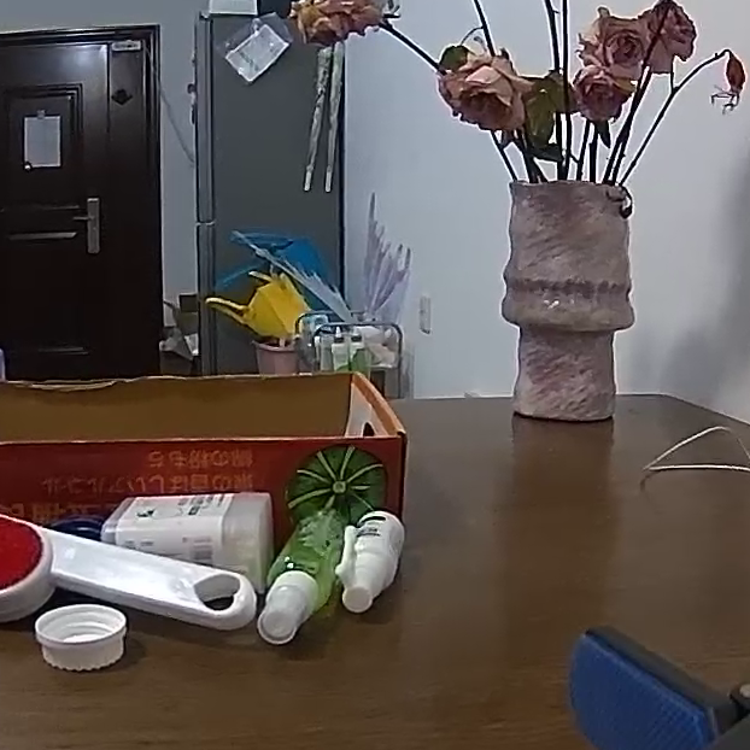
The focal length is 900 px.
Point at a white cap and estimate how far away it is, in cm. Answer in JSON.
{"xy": [83, 634], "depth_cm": 38.3}
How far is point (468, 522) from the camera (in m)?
0.57
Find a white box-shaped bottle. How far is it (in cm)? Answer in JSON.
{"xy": [192, 523], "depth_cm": 45.1}
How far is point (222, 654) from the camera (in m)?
0.40
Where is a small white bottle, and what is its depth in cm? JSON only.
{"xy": [373, 560], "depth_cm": 44.5}
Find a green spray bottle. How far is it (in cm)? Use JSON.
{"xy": [304, 578], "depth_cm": 41.7}
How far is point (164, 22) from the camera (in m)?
4.74
